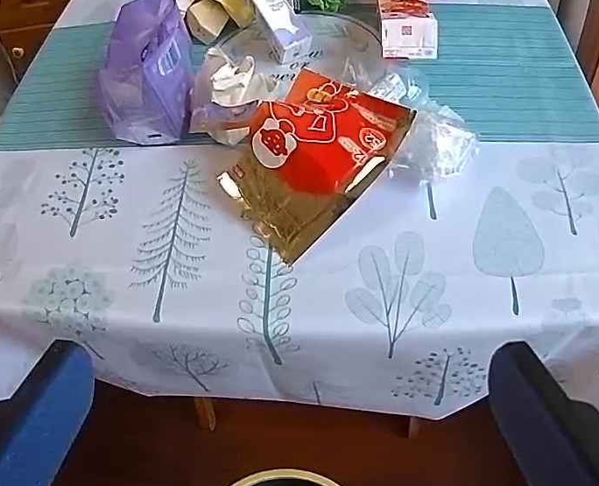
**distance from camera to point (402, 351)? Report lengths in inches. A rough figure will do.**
roughly 16 in

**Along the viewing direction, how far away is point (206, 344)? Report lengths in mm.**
roughly 418 mm

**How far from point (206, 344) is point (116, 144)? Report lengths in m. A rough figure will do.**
roughly 0.24 m

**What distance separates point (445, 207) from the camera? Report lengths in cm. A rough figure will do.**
roughly 44 cm

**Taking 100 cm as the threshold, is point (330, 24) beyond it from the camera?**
no

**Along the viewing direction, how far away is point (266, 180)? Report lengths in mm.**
roughly 433 mm

